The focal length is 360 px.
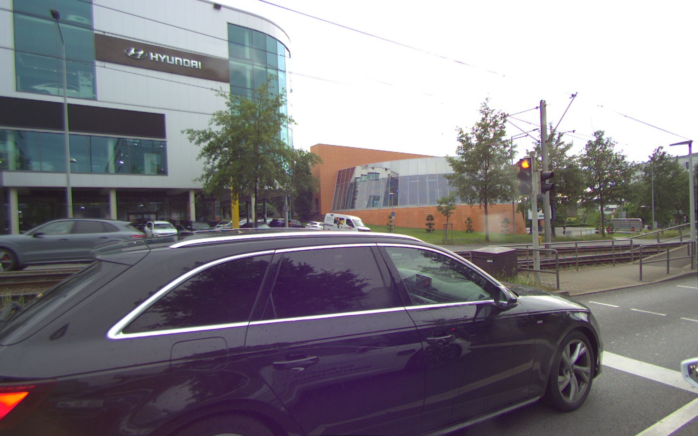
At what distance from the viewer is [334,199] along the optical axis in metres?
64.9

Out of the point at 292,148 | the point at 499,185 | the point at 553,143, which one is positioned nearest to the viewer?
the point at 292,148

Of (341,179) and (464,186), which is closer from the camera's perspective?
(464,186)

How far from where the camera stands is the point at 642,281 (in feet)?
30.3

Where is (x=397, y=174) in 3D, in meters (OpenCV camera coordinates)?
(7.09, -6.94, 55.58)

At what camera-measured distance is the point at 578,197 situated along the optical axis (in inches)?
1900

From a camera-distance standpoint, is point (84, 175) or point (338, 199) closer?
point (84, 175)

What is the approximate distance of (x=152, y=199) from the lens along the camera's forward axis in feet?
153

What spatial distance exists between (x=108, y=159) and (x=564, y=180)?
4605cm

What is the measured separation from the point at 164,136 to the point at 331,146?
36417 millimetres

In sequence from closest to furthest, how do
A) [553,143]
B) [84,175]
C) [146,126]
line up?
[84,175] → [146,126] → [553,143]

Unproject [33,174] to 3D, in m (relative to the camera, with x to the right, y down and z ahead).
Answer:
(-23.40, -3.25, 26.31)

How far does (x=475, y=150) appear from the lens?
34793 mm

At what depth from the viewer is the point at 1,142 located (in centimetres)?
6364

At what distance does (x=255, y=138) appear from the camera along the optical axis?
22.9 m

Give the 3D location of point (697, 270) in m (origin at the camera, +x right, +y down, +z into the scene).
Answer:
(10.89, 1.51, 11.26)

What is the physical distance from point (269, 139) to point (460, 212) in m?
36.7

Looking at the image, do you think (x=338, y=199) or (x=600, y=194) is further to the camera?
(x=338, y=199)

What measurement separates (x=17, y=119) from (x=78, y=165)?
14.6 ft

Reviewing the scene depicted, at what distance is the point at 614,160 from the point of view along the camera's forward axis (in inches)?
1885

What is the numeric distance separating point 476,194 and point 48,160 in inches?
1504

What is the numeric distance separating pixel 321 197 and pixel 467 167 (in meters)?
32.8

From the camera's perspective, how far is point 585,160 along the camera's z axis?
48963 millimetres
